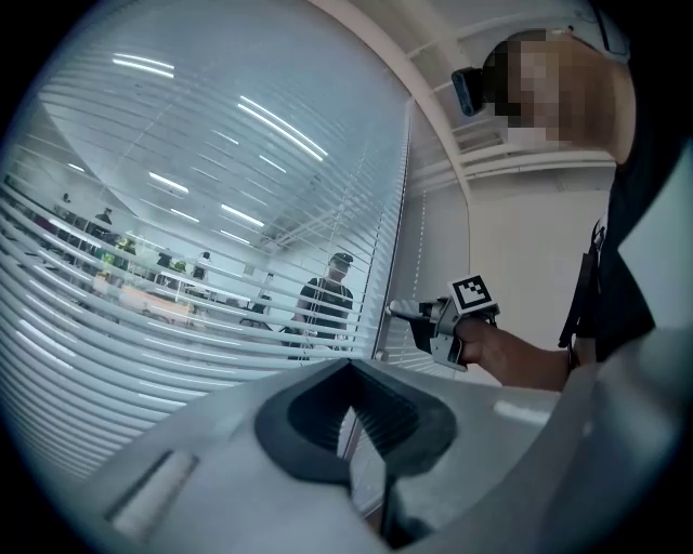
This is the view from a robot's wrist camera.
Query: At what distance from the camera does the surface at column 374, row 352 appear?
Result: 364 mm
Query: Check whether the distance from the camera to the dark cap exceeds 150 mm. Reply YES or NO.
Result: YES
